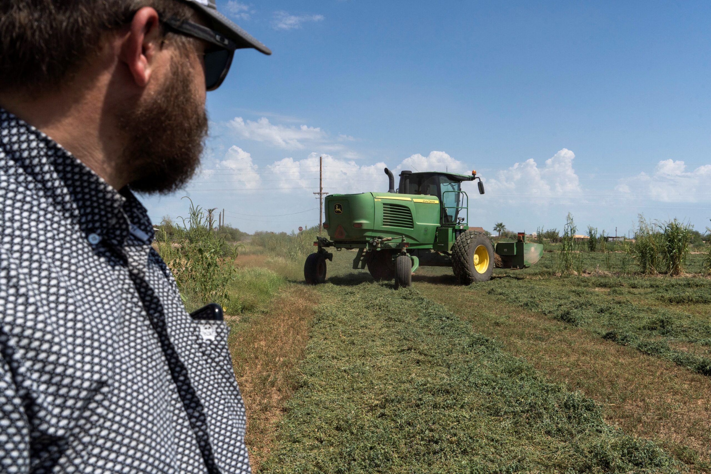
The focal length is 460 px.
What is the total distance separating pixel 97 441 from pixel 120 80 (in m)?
0.61

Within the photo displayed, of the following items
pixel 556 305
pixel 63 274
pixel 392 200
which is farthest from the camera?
pixel 392 200

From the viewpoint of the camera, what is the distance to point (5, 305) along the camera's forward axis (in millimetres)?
597

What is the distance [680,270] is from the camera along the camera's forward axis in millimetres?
13625

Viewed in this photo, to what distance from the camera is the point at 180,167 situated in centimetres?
101

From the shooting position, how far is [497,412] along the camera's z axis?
11.5 ft

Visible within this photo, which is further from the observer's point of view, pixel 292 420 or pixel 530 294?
pixel 530 294

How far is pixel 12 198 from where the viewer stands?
702mm

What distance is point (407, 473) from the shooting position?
9.07 feet

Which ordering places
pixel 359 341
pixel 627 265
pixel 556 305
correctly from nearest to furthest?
1. pixel 359 341
2. pixel 556 305
3. pixel 627 265

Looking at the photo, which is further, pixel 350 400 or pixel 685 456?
pixel 350 400

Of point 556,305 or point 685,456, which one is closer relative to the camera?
point 685,456

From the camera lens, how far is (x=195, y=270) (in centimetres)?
714

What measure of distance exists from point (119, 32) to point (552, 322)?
7.22 m

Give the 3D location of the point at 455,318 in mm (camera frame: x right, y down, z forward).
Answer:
(1500, 1224, 6848)

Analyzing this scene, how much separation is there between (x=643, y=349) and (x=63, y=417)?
6.21 metres

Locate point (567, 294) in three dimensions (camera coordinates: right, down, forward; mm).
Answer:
(4320, 1173, 9352)

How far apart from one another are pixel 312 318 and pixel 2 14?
663 centimetres

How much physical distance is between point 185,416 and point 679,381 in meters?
4.98

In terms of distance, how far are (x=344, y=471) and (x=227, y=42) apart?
254 centimetres

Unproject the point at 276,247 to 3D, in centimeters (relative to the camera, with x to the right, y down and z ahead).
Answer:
(-361, 47, 2100)

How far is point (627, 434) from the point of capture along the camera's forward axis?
3168 mm

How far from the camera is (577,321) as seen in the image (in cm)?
685
